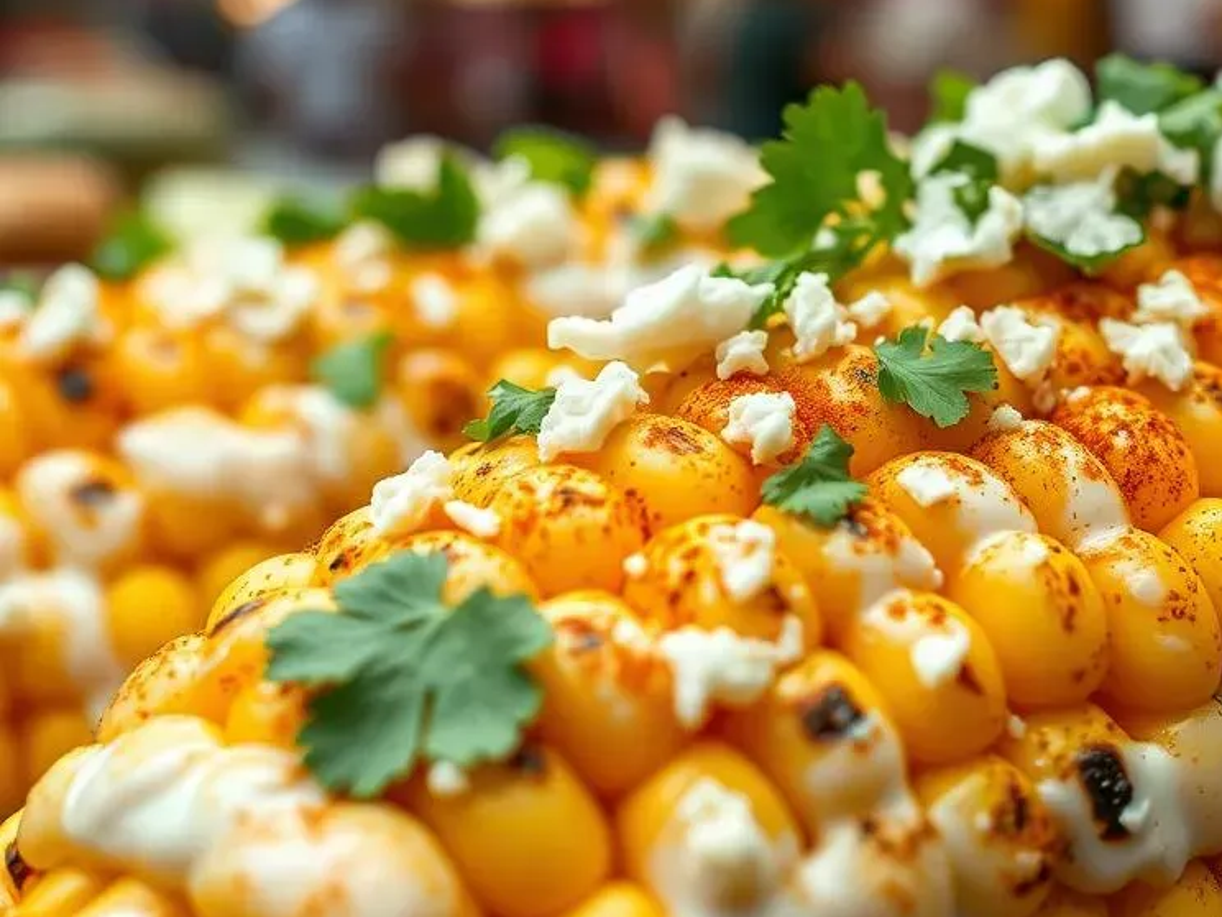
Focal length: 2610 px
1. What's the biggest dimension of the crumbled white cheese at (662, 321)?
Approx. 1.4 centimetres.
2. So which is further, the crumbled white cheese at (662, 321) or the fresh cilantro sprig at (409, 674)?
The crumbled white cheese.
3. What does the crumbled white cheese at (662, 321) measure across?
Approx. 0.6 centimetres.
4. In the real world, how wide is the fresh cilantro sprig at (409, 674)?
Approx. 1.6 centimetres.
